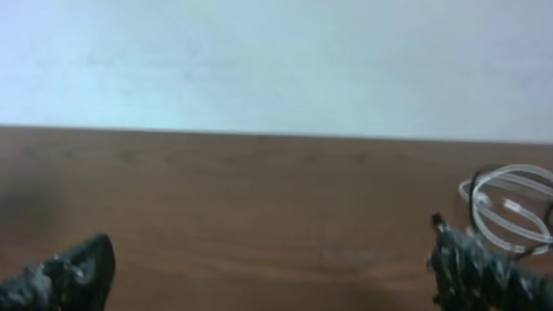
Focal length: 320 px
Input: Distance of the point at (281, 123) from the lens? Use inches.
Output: 25 in
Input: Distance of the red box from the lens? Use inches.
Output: I can't answer that: there isn't a red box in the photo.
